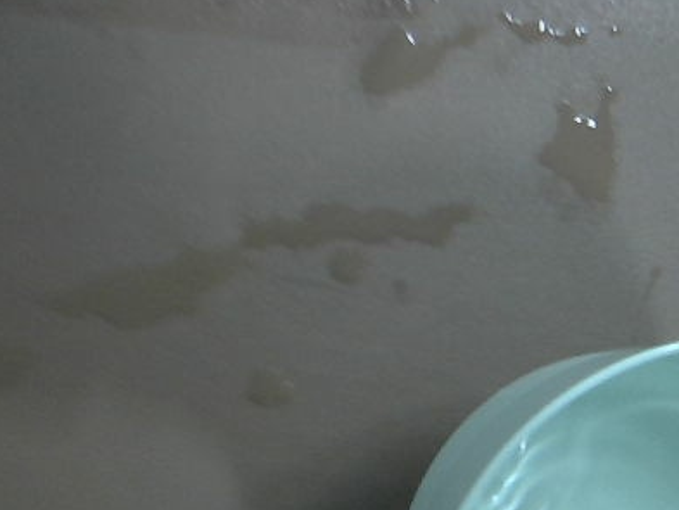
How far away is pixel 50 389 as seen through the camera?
0.20 m

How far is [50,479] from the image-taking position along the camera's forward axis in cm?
19.8

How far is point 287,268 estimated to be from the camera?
206mm

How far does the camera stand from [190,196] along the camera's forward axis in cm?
20.3

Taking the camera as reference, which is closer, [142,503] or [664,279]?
[142,503]

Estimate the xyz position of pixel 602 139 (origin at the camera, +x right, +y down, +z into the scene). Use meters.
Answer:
(0.072, -0.032, 0.219)

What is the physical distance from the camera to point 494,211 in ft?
0.70

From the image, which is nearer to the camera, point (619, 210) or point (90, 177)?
point (90, 177)

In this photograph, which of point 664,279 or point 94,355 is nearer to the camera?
point 94,355

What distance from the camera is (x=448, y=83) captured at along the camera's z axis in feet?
0.70

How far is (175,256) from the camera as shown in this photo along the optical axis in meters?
0.20

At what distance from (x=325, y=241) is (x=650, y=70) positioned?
103 mm

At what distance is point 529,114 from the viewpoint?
216 mm

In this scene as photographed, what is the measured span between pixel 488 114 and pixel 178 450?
11.8cm

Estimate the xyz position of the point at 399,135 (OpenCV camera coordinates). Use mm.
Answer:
(16, -31, 211)

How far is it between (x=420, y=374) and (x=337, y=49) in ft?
0.29

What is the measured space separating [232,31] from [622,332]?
0.433ft

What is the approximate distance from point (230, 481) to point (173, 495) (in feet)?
0.05

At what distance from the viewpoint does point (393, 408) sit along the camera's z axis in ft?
0.69

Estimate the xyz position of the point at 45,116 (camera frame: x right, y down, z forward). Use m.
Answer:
(-0.072, -0.034, 0.197)

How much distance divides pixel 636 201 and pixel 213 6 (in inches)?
4.94
